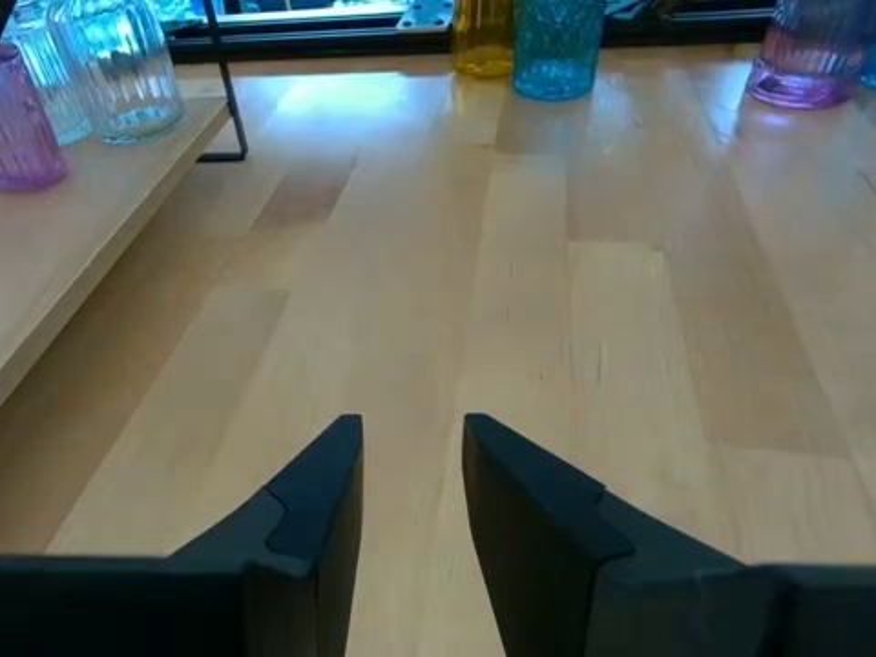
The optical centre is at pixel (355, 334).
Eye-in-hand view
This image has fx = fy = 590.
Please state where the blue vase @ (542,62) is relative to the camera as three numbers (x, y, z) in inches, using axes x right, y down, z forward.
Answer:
(5.5, -8.0, 17.4)
